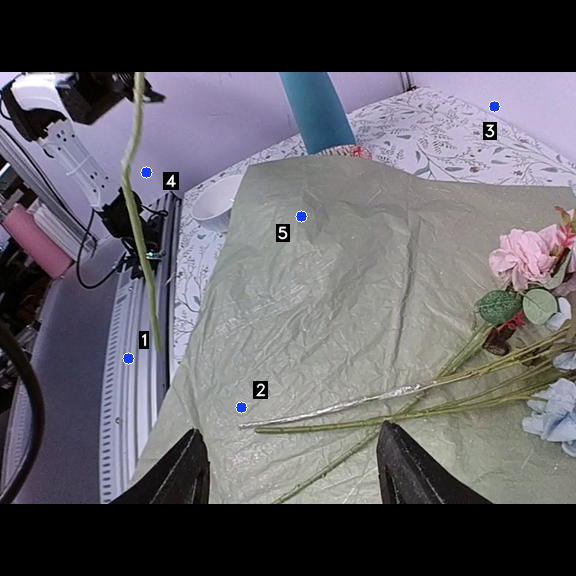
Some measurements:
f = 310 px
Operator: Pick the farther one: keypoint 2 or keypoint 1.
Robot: Keypoint 1
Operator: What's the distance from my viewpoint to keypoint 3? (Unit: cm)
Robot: 45.1 cm
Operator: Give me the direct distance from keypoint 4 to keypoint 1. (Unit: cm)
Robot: 52.6 cm
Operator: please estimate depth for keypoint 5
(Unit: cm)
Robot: 38.5 cm
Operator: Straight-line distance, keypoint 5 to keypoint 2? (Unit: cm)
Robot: 24.2 cm
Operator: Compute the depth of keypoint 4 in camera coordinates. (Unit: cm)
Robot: 72.6 cm
